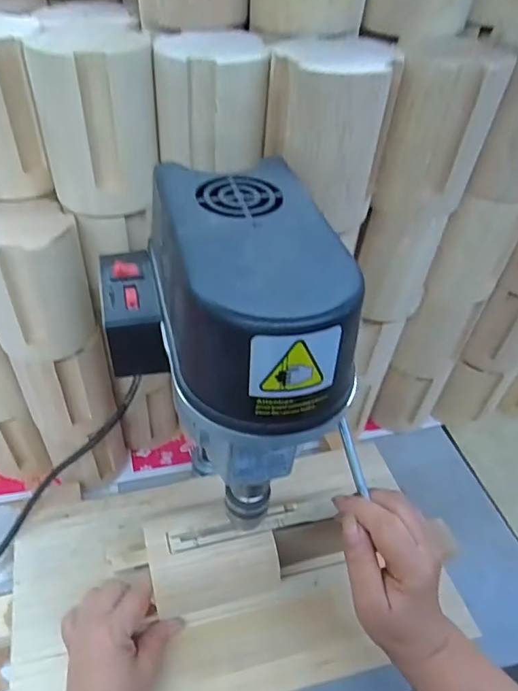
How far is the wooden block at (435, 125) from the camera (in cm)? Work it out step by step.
Edges: (463, 36), (420, 212)
Actual size ≈ 12.9 cm
Size in pixels = √((463 − 420)² + (212 − 36)²) = 181 px
Focal length ≈ 490 px
Distance = focal length × actual size / size in pixels = 490 × 12.9 / 181 = 34.9 cm
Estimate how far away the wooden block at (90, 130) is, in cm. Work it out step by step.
Edges: (85, 22), (99, 216)
Actual size ≈ 13.9 cm
Size in pixels = √((99 − 85)² + (216 − 22)²) = 195 px
Distance = focal length × actual size / size in pixels = 490 × 13.9 / 195 = 34.9 cm
